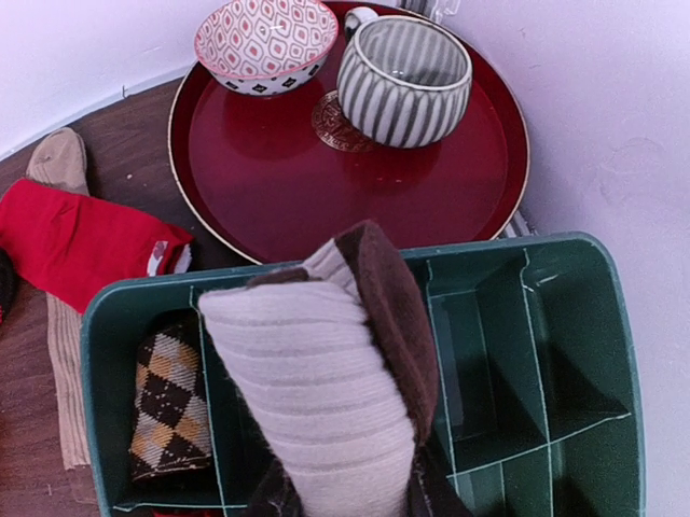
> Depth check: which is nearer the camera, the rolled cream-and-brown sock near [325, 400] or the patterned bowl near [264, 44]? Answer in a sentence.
The rolled cream-and-brown sock is closer to the camera.
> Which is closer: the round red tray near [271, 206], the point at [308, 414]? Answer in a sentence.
The point at [308, 414] is nearer the lens.
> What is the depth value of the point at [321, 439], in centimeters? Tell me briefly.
About 6.3 cm.
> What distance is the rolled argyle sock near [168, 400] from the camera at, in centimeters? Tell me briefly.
17.4 cm.
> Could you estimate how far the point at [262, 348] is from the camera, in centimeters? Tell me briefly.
Roughly 6.6 cm from the viewpoint.
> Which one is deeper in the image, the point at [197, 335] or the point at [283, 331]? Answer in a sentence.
The point at [197, 335] lies farther out.
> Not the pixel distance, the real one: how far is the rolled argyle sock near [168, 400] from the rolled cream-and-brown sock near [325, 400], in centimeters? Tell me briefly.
15.4 cm or so.
